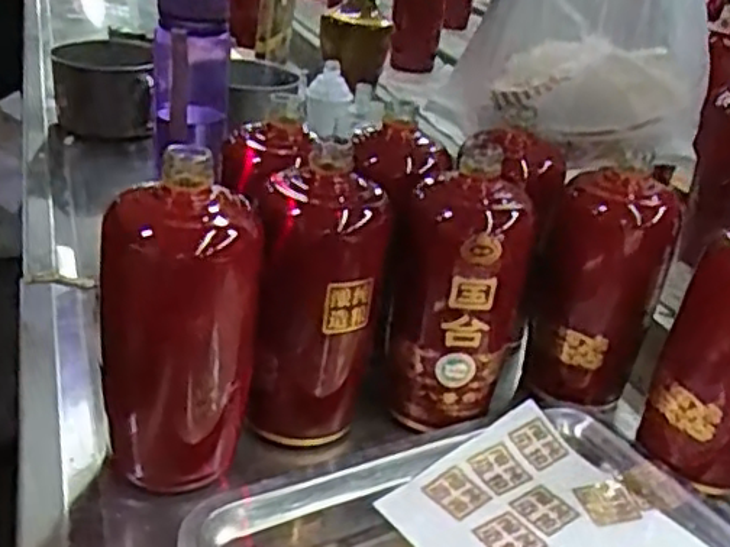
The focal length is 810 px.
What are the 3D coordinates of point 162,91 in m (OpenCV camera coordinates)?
(-0.215, -0.193, 0.868)

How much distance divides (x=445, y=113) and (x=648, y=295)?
0.753ft

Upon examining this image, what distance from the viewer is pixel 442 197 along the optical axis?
50.1 cm

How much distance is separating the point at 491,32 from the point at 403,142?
12.2 cm

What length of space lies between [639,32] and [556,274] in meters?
0.178

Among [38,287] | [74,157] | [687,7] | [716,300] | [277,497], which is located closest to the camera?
[277,497]

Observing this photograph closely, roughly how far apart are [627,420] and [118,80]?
2.121ft

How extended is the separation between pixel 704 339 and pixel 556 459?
0.122 m

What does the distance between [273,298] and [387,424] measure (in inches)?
5.35

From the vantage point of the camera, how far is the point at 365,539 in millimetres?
452

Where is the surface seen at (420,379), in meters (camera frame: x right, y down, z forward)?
(0.036, 0.068, 0.522)

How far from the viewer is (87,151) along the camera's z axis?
3.010 feet

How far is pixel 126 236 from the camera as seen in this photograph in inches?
16.27

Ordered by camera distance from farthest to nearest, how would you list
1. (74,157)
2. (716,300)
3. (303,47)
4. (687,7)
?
1. (303,47)
2. (74,157)
3. (687,7)
4. (716,300)

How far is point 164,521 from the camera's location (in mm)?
443

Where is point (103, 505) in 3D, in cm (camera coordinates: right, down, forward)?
(-14.4, 12.8, 45.1)

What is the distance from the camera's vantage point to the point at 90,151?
92.0 cm

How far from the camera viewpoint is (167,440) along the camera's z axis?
47.5 centimetres

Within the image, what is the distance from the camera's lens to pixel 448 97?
66.6 centimetres

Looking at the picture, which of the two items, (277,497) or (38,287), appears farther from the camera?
(38,287)

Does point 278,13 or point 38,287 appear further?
point 278,13

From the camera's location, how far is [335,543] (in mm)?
445

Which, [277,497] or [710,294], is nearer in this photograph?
[277,497]
